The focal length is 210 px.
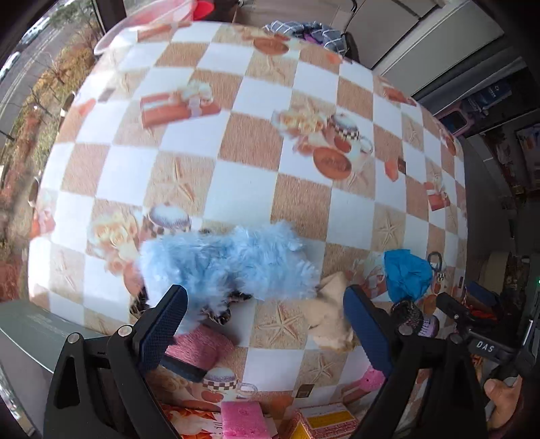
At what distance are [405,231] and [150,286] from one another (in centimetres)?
31.0

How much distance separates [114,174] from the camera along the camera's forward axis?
0.581ft

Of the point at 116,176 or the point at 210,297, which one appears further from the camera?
the point at 116,176

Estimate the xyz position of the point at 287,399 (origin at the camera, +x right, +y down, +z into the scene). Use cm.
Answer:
(2.9, 21.5, 19.9)

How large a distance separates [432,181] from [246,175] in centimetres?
32.7

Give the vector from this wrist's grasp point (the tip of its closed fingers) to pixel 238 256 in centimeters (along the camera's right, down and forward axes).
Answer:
(-1.8, -1.6, 1.5)

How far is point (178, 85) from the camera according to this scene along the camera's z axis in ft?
0.637

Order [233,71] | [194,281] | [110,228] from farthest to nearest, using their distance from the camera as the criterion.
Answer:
[233,71]
[110,228]
[194,281]

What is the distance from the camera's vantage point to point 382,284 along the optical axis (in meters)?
0.236

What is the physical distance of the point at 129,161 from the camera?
18.1cm

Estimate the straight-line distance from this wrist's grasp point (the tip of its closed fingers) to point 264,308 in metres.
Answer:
0.085

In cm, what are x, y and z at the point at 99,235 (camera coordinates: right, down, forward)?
(-17.8, 0.5, 17.0)

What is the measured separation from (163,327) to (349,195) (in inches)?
9.03

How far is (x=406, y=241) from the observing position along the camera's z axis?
9.82 inches

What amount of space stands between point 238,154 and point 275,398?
0.294 metres

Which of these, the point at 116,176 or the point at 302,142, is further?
the point at 302,142

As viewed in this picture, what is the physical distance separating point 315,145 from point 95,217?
0.868 feet

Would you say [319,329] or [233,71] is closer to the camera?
[319,329]

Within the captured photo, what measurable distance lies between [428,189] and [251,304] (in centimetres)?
33.7

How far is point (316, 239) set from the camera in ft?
0.719

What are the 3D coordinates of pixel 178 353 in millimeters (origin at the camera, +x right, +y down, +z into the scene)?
(-73, 104, 142)

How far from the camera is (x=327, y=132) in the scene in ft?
0.760

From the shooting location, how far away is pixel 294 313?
0.209 meters

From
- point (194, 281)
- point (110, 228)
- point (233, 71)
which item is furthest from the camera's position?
point (233, 71)

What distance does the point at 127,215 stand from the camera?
180 millimetres

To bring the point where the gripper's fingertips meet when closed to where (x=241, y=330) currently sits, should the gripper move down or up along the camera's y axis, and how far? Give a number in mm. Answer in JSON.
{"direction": "down", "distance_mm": 69}

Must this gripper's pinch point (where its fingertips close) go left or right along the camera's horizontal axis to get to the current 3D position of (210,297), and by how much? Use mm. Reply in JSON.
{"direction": "left", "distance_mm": 37}
